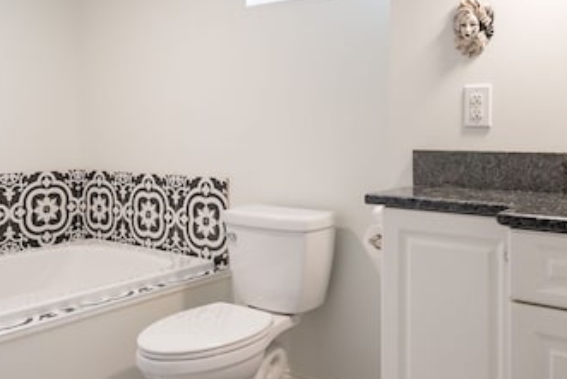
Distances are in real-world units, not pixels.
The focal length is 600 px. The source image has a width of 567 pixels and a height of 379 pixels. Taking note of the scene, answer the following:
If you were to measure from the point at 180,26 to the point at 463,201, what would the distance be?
1.87 metres

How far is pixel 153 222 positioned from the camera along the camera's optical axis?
3117 mm

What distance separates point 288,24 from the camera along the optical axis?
2.51 meters

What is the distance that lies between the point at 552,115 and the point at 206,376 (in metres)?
1.34

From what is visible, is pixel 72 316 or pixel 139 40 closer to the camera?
pixel 72 316

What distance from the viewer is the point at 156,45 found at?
3.03m

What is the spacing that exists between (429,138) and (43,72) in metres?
2.26

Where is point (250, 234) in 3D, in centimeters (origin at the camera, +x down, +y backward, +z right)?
(17, -243, -13)

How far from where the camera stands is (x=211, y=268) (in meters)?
2.80

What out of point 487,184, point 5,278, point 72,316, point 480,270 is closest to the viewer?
point 480,270

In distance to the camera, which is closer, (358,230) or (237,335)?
(237,335)

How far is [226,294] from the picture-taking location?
9.34 ft

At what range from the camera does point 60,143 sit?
133 inches

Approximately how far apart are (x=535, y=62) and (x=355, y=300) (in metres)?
1.19

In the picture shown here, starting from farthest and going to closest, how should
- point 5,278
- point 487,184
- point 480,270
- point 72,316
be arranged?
point 5,278, point 72,316, point 487,184, point 480,270

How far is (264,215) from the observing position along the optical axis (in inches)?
94.3

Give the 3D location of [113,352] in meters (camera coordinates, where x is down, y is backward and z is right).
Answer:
(0.63, -2.42, -0.66)

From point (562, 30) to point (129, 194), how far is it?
2.29 meters

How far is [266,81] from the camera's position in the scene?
8.59 feet

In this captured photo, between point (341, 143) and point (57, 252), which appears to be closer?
point (341, 143)

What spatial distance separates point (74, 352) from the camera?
229 centimetres

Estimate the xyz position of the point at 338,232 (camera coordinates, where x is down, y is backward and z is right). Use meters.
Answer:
(0.17, -2.48, 0.23)

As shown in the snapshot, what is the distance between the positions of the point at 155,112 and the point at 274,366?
4.69ft
